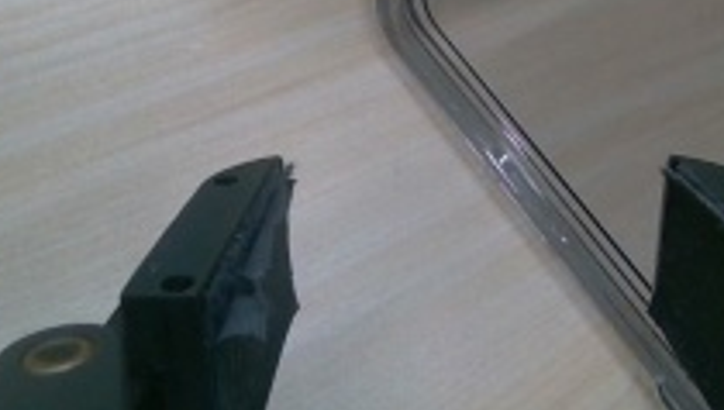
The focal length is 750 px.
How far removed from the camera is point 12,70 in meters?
0.163

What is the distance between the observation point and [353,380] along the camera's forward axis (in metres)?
0.148

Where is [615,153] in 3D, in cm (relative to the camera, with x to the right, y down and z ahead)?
(6.8, -1.4, 19.6)

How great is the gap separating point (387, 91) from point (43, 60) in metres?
0.079

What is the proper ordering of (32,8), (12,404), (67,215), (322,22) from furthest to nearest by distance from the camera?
(322,22) → (32,8) → (67,215) → (12,404)

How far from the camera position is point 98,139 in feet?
0.526

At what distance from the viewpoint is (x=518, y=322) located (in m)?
0.163

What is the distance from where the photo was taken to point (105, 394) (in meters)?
0.065

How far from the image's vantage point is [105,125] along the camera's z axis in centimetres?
16.2

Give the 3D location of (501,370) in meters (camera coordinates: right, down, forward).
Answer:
(0.029, 0.034, 0.157)

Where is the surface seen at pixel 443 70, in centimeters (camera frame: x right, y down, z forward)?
(2.2, -3.5, 19.5)

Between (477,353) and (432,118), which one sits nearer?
(477,353)

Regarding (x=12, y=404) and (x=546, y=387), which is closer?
(x=12, y=404)

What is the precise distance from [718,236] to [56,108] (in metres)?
0.134

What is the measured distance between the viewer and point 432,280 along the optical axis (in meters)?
0.163

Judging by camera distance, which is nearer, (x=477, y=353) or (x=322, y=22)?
(x=477, y=353)

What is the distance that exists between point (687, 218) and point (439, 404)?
2.95 inches

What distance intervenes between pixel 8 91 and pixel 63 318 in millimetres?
53

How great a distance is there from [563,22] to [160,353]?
178 millimetres

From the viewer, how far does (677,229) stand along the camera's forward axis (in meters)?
0.093

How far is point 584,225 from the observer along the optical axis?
0.181 meters

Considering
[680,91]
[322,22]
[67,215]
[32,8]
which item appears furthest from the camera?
[680,91]

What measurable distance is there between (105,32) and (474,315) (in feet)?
0.346
